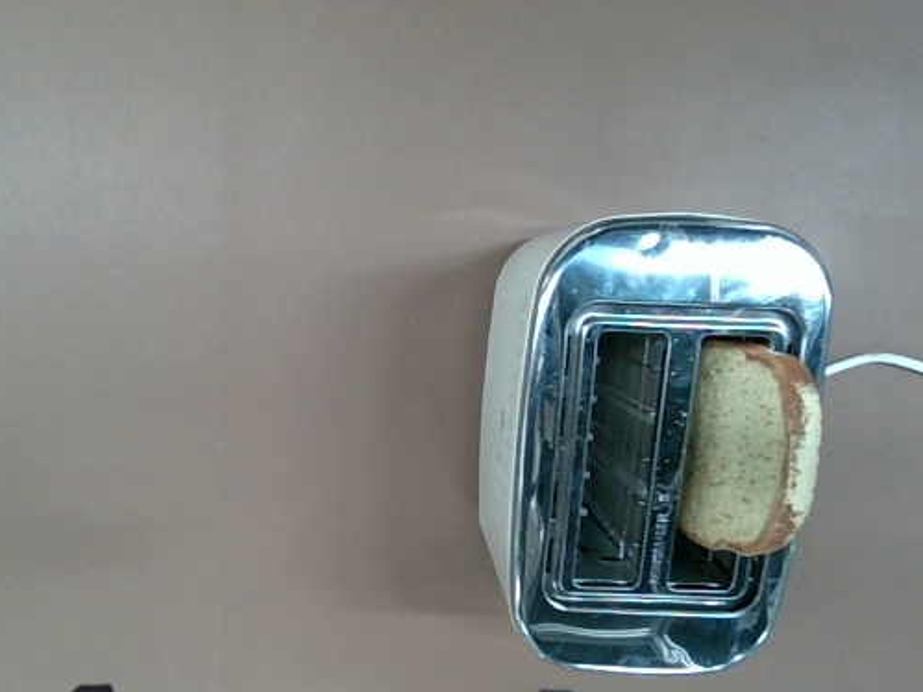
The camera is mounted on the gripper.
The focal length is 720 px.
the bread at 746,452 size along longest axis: 10.3 centimeters
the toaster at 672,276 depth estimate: 35.0 centimeters
